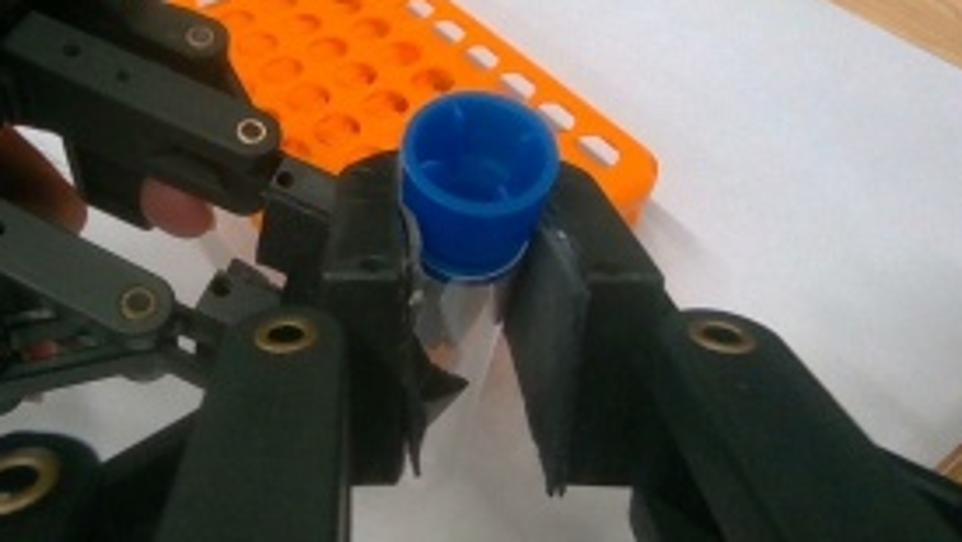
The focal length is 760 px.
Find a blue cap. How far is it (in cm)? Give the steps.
Location: (481, 152)
Opposite edges: (479, 92), (479, 277)
Apparent size = 277 - 92 = 185 px
Real size ≈ 1.8 cm
Distance from the camera = focal length * real size / apparent size = 760 * 1.8 / 185 = 7.4 cm
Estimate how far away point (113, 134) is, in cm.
13.9
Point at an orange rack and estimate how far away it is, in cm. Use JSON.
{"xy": [351, 40], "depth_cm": 32.7}
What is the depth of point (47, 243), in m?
0.108
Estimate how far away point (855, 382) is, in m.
0.256
